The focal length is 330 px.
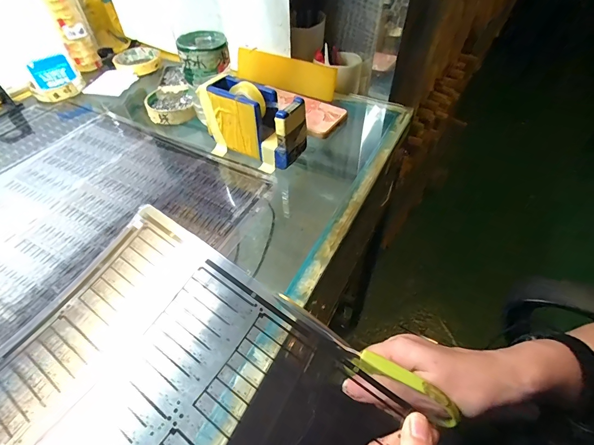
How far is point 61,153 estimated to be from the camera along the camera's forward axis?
462 mm

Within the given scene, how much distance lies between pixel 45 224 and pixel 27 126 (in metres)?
0.32

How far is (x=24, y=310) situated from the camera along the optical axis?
299 mm

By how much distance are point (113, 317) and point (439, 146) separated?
1204 mm

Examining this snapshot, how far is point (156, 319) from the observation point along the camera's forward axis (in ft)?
0.92

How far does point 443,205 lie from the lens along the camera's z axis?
54.65 inches

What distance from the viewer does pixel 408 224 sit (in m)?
1.38

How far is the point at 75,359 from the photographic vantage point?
0.27 meters

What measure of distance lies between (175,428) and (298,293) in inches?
5.56

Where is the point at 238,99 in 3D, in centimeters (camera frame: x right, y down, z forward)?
(-6.8, -14.5, 38.7)

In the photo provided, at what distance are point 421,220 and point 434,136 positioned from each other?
0.37 meters

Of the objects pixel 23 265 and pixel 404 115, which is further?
pixel 404 115

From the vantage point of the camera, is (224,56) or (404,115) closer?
(224,56)

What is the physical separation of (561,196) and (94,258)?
189.2 cm

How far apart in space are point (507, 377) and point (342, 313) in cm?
89.4

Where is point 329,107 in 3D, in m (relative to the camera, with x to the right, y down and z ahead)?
(0.050, -0.178, 0.509)

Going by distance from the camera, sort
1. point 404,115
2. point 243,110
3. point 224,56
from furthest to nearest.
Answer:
1. point 404,115
2. point 224,56
3. point 243,110

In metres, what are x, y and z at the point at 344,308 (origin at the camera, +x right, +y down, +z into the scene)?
(0.161, 0.293, 1.119)

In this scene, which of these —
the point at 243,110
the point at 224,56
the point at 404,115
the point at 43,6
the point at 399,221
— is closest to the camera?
the point at 243,110

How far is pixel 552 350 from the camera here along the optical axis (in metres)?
0.26

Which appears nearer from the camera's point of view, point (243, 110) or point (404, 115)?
point (243, 110)

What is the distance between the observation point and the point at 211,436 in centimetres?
23.4

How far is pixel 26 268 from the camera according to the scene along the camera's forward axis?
0.33 meters
